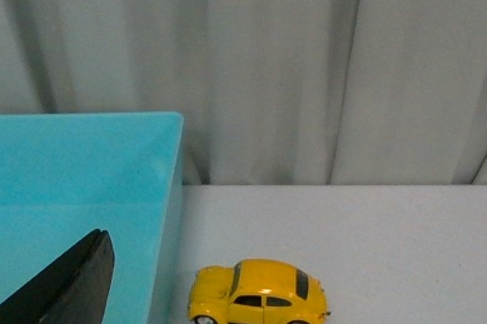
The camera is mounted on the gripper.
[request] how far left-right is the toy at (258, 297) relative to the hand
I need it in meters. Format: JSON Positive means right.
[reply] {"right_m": -0.011}
